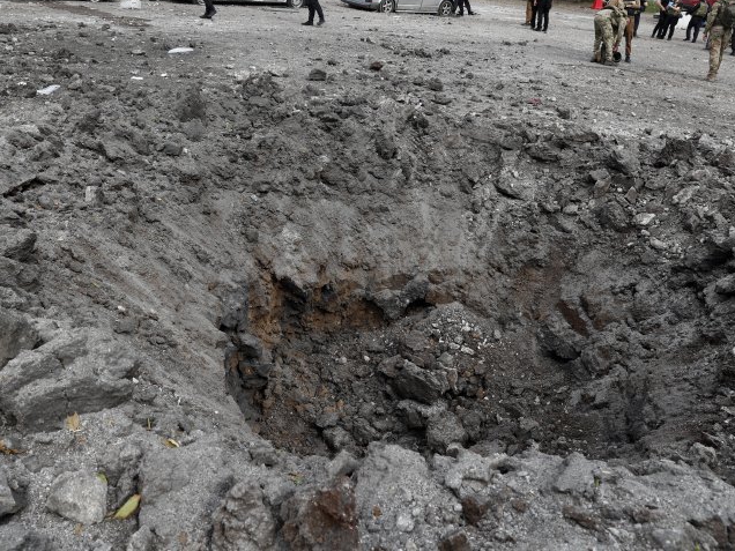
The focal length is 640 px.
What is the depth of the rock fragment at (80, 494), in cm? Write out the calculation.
Edge pixels: (46, 500), (107, 499)
True span ≈ 26.3 cm
Span in pixels = √((107 − 46)² + (500 − 499)²) = 61 px
Depth = focal length × true span ÷ span in pixels = 640 × 26.3 ÷ 61 = 275.9 cm
